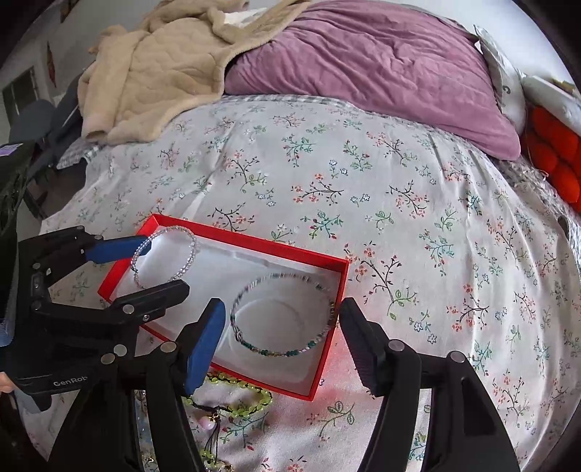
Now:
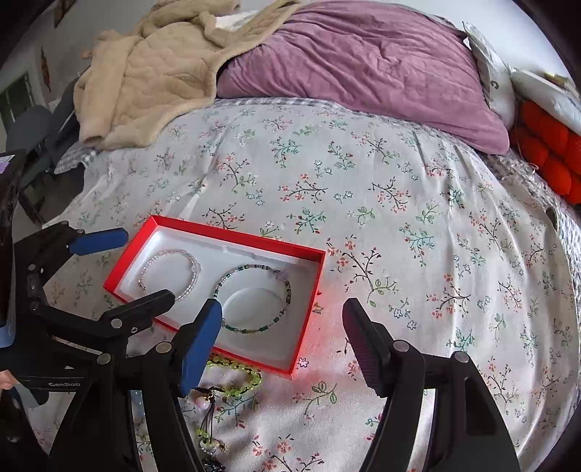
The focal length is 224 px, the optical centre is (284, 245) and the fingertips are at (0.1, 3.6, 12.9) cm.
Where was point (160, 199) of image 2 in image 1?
[163, 197]
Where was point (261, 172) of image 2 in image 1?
[272, 171]
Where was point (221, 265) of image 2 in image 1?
[230, 271]
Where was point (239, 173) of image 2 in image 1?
[248, 171]
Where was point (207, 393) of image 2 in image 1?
[213, 413]
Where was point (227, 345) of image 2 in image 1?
[235, 364]
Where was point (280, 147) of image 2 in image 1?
[292, 144]
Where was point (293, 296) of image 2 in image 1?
[309, 308]
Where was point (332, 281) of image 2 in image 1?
[351, 292]
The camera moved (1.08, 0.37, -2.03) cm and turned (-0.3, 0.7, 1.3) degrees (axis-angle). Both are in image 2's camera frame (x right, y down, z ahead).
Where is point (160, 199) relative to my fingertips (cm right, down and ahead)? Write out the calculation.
Same point in image 1: (163, 197)
Lens distortion: too large to triangulate
Estimated depth: about 29.1 cm
Right of the camera: about -18.3 cm
Down from the camera: about -6.8 cm
From the fingertips = (right, down, depth) - fingertips = (-18.3, -6.8, 29.1) - (0.1, 3.6, 12.9) = (-18.4, -10.4, 16.2) cm
If I closed now, would that point be between the fingertips? no
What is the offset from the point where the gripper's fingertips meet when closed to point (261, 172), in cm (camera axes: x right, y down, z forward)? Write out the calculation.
Same point in image 1: (272, 171)
Lens distortion: small
Without the rotation = (272, 171) rotated by (0.3, -0.7, -1.3) degrees = (268, 170)
Shift in x = 268 - 261 = 7 px, too small to triangulate
Estimated depth: about 30.1 cm
Right of the camera: about -3.2 cm
Down from the camera: about -10.2 cm
From the fingertips = (right, down, depth) - fingertips = (-3.2, -10.2, 30.1) - (0.1, 3.6, 12.9) = (-3.3, -13.8, 17.2) cm
If I closed now, would that point be between the fingertips? no
